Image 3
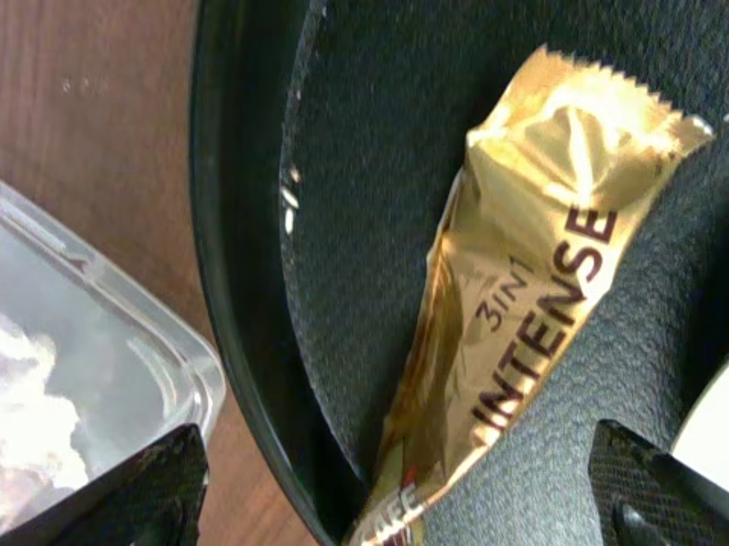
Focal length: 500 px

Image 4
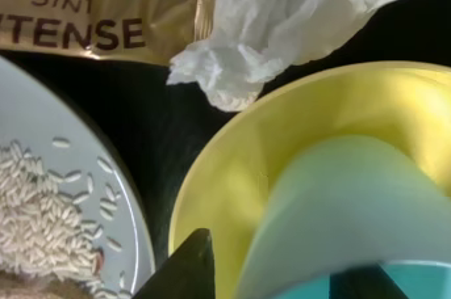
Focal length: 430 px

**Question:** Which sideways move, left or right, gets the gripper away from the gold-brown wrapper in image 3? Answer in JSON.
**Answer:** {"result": "left"}

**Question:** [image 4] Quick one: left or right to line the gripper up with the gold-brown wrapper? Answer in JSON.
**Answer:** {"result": "left"}

